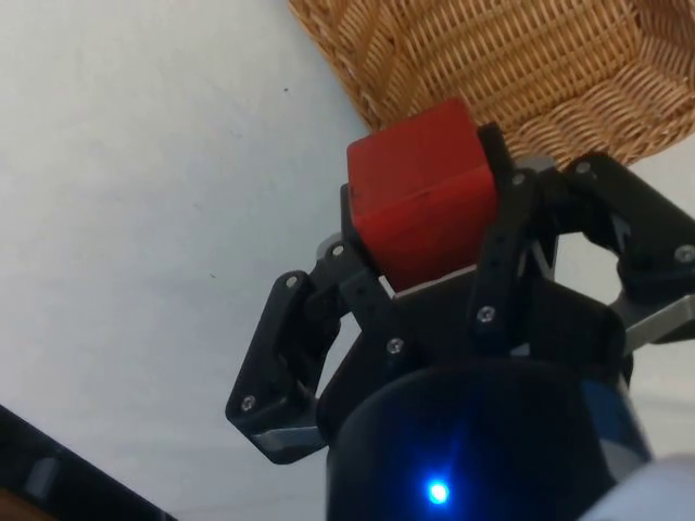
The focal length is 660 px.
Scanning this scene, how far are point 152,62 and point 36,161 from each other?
4.83 inches

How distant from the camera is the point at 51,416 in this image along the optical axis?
2.214 feet

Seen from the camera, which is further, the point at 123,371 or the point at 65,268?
the point at 123,371

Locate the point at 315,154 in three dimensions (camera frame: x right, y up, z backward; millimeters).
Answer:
(-24, 84, -471)

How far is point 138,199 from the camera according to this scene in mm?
499

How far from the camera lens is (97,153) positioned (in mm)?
473

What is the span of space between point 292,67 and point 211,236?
156 millimetres

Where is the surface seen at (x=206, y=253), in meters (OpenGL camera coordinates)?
(-0.115, 0.015, -0.532)

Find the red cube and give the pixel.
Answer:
(424, 190)

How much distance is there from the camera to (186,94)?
443 mm

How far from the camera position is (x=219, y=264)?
0.540 m

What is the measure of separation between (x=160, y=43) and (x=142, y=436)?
0.432 meters

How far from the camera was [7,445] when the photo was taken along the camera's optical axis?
31.50 inches

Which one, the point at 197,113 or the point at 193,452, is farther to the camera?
the point at 193,452

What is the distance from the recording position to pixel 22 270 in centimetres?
54.6

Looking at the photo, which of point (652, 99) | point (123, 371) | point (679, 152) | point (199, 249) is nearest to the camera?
point (652, 99)

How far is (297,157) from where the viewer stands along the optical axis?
473mm

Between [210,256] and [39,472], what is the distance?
492mm
